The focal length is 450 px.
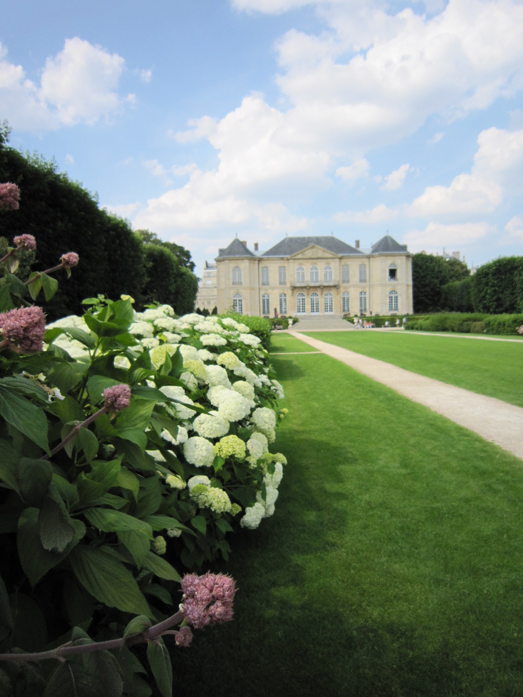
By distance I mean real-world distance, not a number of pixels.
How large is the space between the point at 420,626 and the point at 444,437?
3.66 metres

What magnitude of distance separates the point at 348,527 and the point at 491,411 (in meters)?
4.51

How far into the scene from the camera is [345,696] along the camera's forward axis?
78.7 inches

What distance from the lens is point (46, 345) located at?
7.70ft

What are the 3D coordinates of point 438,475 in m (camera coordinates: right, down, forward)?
(1.81, 1.29, 4.56)

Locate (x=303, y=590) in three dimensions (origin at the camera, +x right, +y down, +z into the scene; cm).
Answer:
(25, 148, 273)

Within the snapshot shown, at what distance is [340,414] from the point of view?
713 centimetres

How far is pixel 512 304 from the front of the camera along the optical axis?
1353 inches

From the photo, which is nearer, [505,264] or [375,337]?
[375,337]

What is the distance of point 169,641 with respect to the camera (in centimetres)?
230

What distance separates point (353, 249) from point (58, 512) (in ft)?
210

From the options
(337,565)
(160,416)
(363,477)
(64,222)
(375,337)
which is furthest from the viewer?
(375,337)

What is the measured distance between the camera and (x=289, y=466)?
487 cm

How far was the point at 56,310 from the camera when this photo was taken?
373 inches

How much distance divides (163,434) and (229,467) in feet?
2.20

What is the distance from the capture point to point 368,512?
3.78 metres

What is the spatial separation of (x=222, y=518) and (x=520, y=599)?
6.00ft

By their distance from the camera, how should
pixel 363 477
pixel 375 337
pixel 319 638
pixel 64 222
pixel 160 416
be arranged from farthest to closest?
pixel 375 337 → pixel 64 222 → pixel 363 477 → pixel 319 638 → pixel 160 416

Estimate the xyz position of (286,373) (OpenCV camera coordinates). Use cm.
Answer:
(65, 63, 1145)

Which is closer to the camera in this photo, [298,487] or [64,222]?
[298,487]

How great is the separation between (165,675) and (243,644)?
1712 mm

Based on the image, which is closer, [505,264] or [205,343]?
[205,343]

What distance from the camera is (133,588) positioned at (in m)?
1.08
